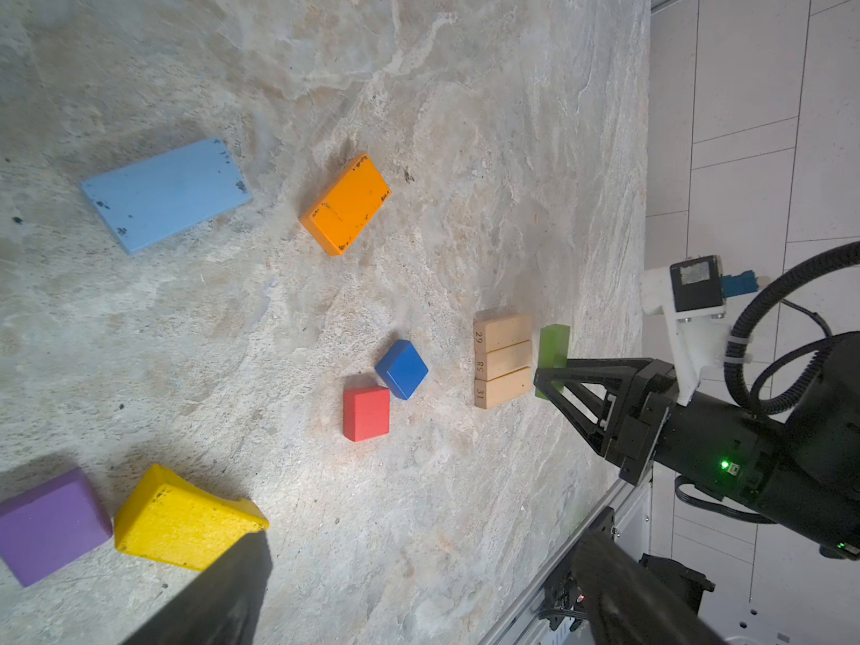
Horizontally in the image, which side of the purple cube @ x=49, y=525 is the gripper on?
right
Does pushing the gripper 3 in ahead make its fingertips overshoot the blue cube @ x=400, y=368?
no
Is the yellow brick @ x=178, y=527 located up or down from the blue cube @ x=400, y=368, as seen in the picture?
down
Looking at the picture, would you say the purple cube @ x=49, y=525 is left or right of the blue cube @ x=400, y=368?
left
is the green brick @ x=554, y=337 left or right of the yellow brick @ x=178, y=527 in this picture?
right
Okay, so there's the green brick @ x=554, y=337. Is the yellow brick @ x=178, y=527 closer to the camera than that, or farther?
closer
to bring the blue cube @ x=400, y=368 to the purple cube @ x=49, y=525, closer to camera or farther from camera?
closer
